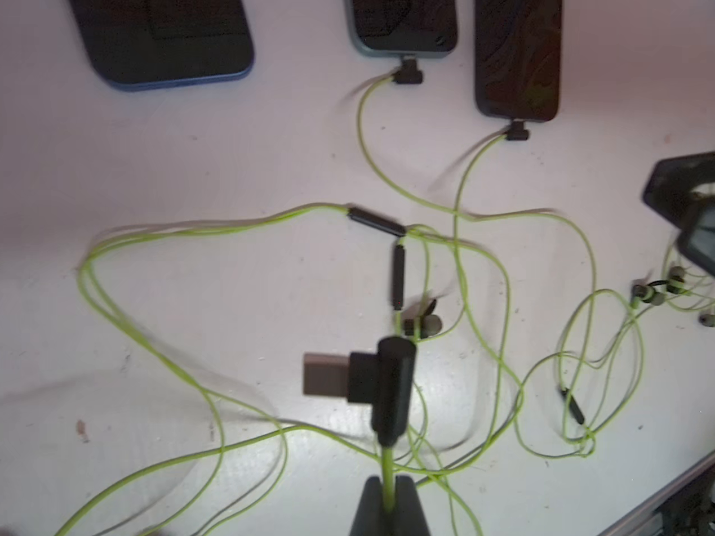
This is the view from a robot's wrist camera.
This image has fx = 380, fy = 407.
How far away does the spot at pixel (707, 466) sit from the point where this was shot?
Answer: 37.6 cm
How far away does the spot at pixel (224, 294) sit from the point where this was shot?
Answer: 20.2 cm
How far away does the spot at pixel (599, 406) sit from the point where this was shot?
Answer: 29.9 cm
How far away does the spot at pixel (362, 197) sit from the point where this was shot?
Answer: 22.7 cm
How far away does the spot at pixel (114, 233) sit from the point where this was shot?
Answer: 18.6 cm
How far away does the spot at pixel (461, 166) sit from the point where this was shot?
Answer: 25.0 cm
